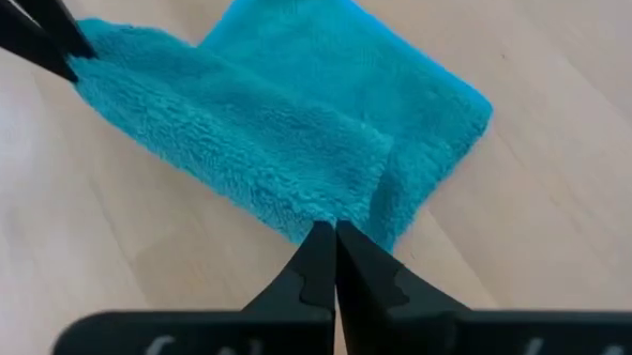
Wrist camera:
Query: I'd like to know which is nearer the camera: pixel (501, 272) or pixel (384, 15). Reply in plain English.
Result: Of pixel (501, 272) and pixel (384, 15), the one in front from the camera's view is pixel (501, 272).
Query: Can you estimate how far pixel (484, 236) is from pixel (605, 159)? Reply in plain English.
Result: Between pixel (605, 159) and pixel (484, 236), the distance is 62 millimetres.
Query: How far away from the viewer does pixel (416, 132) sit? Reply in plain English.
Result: From where the picture was taken, pixel (416, 132) is about 162 millimetres away.
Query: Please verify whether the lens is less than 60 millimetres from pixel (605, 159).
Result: No
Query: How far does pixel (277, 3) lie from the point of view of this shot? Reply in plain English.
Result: Seen from the camera, pixel (277, 3) lies at a depth of 183 millimetres.
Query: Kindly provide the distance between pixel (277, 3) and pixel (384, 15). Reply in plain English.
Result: The distance of pixel (277, 3) from pixel (384, 15) is about 55 millimetres.
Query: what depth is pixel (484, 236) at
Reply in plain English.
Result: Along the camera's viewing axis, pixel (484, 236) is 157 millimetres out.
